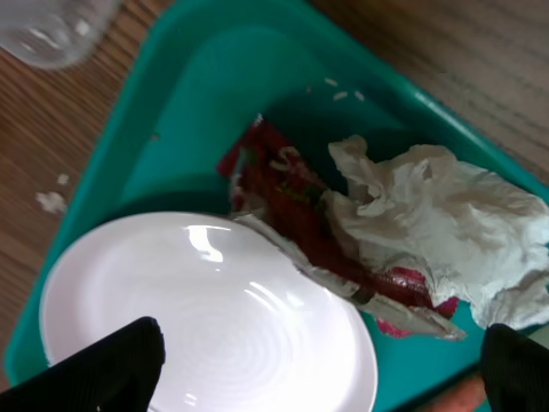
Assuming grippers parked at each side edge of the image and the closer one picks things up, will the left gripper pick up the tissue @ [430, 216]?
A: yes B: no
B
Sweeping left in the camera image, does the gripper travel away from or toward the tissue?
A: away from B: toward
A
